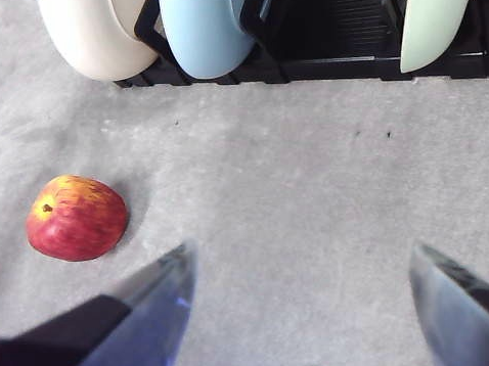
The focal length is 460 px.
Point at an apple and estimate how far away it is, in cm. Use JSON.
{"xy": [75, 218], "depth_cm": 37.3}
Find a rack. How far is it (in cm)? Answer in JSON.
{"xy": [344, 20], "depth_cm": 38.4}
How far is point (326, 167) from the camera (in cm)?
34.2
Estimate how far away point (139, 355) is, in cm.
9.4
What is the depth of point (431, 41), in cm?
24.2
